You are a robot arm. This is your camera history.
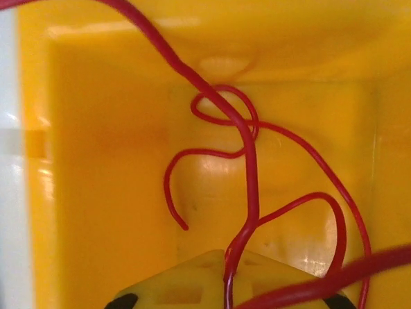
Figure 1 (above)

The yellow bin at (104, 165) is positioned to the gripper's left.
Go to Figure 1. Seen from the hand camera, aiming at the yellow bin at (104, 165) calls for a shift up.
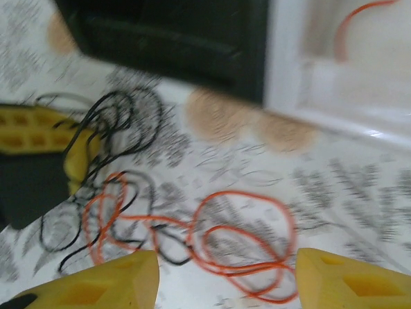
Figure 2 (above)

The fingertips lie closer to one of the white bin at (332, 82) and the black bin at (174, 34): the white bin.
